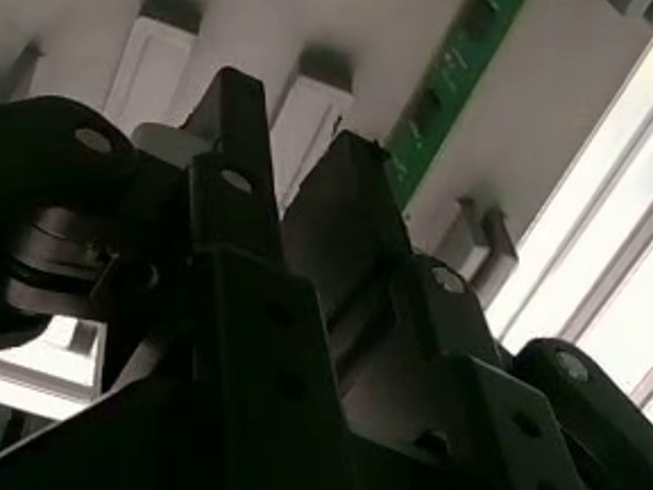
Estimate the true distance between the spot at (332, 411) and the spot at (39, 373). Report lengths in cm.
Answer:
27.3 centimeters.
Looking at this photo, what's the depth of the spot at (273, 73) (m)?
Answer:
0.259 meters.
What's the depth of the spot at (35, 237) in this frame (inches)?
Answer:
4.1 inches.
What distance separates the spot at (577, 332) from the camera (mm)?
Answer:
330 millimeters.
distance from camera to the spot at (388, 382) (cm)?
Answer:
11.7 centimeters.
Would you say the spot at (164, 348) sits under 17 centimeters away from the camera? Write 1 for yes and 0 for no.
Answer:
1
